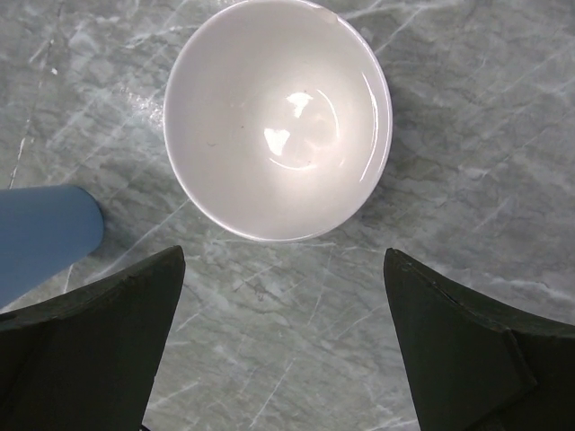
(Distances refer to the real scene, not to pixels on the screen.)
distance from the spot at x=95, y=164 to the spot at x=459, y=279?

28.1 centimetres

What distance is the spot at x=155, y=396 from the camera at?

32.4 centimetres

i need the depth for the spot at x=243, y=359

28.9 centimetres

distance the spot at x=155, y=269 and the spot at x=243, y=359

19.8 centimetres

Given the spot at x=81, y=46 and the spot at x=155, y=269, return the one farther from the camera.

the spot at x=81, y=46

Which of the spot at x=459, y=279 and the spot at x=269, y=348 is at the greater distance from the camera?

the spot at x=269, y=348

Camera-to-spot at x=95, y=164 range?

27.6 centimetres

Please estimate how far the spot at x=81, y=46 lies from the spot at x=269, y=348.

26.8 centimetres

